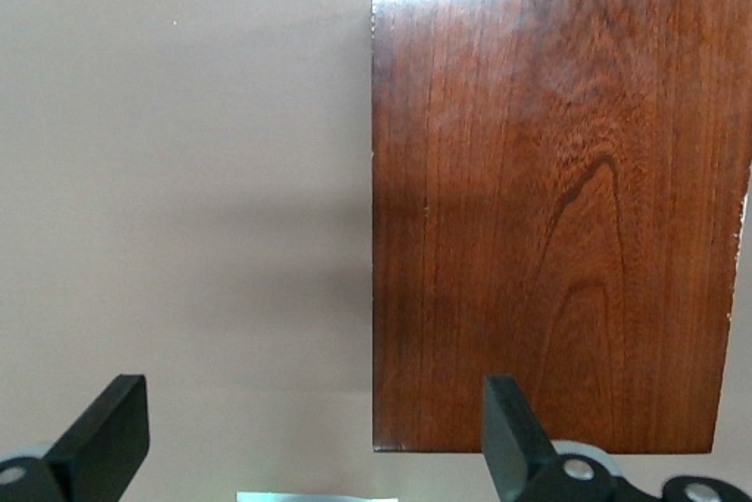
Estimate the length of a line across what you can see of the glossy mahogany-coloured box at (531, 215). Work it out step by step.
True size ~ 25.1 cm
Endpoints: (374, 215), (740, 215)
Apparent size = 740 - 374 = 366 px
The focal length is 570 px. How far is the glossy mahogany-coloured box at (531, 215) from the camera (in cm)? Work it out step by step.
Depth = focal length * true size / apparent size = 570 * 25.1 / 366 = 39.1 cm
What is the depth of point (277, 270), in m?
0.624
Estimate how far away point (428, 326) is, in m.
0.410
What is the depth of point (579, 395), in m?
0.418
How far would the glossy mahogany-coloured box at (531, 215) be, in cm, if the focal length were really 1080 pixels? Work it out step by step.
Depth = focal length * true size / apparent size = 1080 * 25.1 / 366 = 74.1 cm
